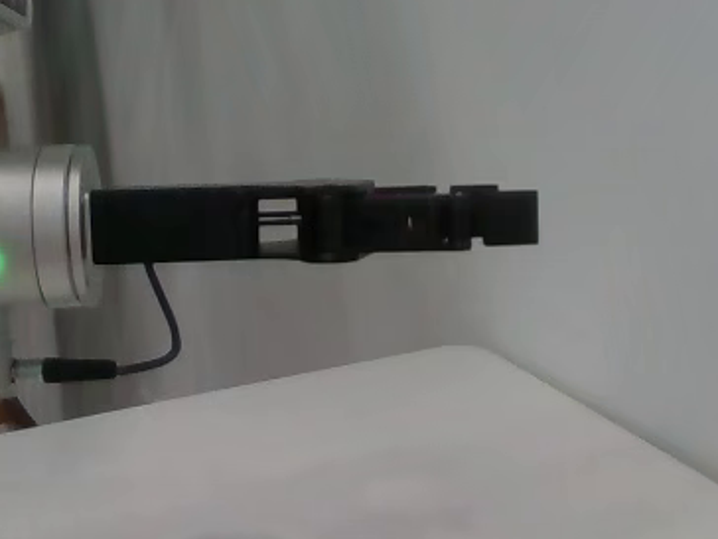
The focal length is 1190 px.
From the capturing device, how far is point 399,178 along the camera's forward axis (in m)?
0.925

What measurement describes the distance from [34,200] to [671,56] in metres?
0.438

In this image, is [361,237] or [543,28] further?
[543,28]

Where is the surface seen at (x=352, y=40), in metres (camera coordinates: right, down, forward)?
(-0.006, -0.185, 0.959)

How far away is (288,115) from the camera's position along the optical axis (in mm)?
1084

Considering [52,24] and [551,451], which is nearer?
[551,451]

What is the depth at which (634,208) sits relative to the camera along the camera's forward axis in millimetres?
695

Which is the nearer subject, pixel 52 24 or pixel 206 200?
pixel 206 200

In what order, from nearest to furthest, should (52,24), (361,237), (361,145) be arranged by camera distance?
(361,237) → (361,145) → (52,24)

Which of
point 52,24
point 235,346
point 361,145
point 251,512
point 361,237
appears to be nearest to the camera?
point 361,237

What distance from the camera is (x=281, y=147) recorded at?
111.1 centimetres

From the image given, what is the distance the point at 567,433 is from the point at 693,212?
0.524ft

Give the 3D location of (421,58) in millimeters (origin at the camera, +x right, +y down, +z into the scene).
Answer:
(46, -156, 873)

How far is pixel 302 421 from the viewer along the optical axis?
2.443 ft

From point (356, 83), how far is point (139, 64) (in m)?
0.541

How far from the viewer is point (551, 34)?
2.419ft

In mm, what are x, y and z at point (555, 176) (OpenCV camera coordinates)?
(125, -59, 756)

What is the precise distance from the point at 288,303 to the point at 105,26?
1.860ft

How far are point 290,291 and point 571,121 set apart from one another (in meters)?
0.464

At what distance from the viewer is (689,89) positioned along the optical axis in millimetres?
642

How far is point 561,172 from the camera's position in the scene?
0.750 meters

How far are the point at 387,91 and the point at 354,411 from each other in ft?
0.931

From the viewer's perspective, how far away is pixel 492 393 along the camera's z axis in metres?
0.782
